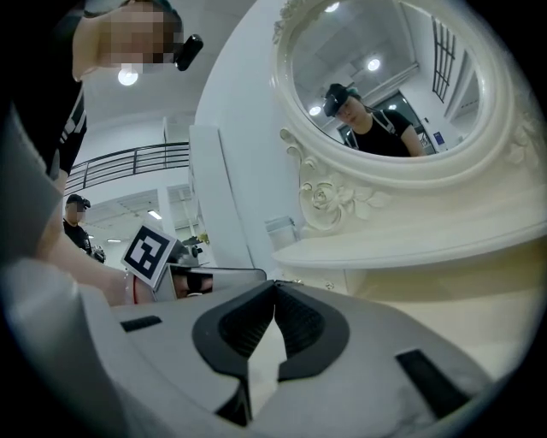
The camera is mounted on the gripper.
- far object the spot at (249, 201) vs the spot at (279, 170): the spot at (249, 201)
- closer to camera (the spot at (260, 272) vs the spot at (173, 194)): the spot at (260, 272)
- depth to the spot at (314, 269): 20 cm
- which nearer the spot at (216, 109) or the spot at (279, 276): the spot at (279, 276)
